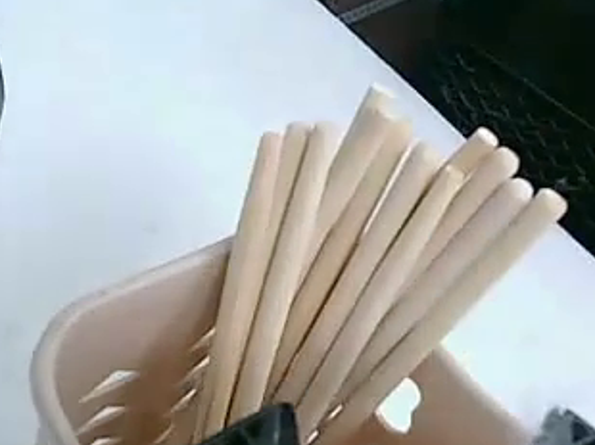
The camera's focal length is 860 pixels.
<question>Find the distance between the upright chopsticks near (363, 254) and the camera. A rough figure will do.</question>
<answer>163 mm</answer>
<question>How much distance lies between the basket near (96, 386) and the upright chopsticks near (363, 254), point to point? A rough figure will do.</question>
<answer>59 mm</answer>
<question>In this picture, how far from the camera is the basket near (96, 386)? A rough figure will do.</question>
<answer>171 mm</answer>
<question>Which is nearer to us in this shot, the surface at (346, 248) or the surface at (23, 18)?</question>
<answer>the surface at (346, 248)</answer>
